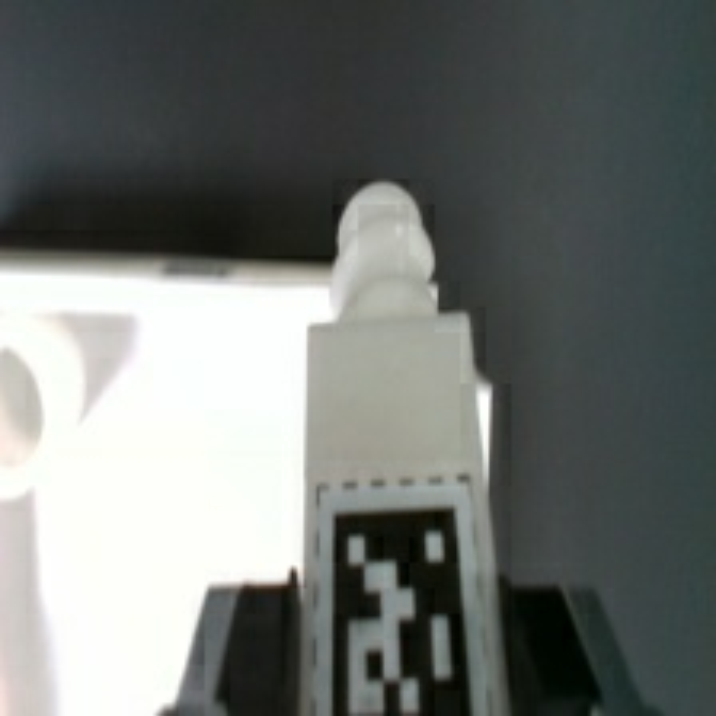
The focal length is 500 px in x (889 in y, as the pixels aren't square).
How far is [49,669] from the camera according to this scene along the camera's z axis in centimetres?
21.0

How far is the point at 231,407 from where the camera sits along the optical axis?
0.21 m

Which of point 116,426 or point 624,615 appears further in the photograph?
point 624,615

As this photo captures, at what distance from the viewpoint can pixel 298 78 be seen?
0.647 ft

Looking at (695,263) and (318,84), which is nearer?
(318,84)

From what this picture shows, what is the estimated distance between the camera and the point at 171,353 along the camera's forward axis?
201 mm

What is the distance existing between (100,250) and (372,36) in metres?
0.12

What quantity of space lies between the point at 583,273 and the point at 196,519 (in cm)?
17.6

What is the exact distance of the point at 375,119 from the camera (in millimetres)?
202

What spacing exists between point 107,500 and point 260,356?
70 millimetres

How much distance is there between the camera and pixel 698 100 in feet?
0.72

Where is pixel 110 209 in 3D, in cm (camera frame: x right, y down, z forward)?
(-9.7, -3.1, 19.5)

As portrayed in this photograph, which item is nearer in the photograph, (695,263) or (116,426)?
(116,426)

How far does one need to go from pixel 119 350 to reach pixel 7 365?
3.7cm

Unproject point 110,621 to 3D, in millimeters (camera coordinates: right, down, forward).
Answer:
(-105, 63, 211)

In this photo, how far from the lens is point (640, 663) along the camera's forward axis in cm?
25.0

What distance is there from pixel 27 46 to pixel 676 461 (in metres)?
0.29

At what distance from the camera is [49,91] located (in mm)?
188

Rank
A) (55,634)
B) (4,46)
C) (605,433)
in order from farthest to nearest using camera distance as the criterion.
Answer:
(605,433) → (55,634) → (4,46)

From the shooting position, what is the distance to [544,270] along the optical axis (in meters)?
0.22

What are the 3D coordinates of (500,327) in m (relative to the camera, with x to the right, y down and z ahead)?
(0.060, -0.006, 0.219)

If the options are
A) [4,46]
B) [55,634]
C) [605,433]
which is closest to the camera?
[4,46]

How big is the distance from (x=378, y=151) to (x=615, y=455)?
0.14 metres
